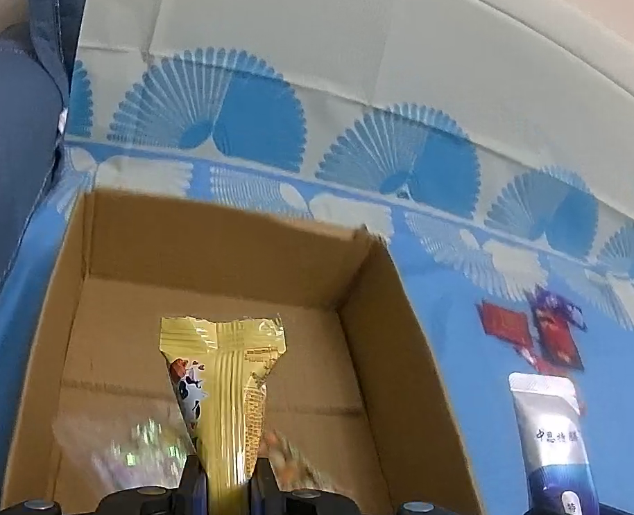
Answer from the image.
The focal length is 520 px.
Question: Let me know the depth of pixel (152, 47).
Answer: 0.614 m

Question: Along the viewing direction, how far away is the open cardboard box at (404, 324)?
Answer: 0.429 m

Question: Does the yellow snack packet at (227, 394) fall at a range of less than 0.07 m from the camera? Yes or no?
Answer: no

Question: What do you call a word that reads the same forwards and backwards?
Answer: A palindrome

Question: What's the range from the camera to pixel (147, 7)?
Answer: 0.588 m

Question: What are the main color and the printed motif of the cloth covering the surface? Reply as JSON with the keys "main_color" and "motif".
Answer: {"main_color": "blue", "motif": "fan shapes"}

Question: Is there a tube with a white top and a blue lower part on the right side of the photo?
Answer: Yes, there is.

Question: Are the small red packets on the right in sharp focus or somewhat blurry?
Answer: Somewhat blurry

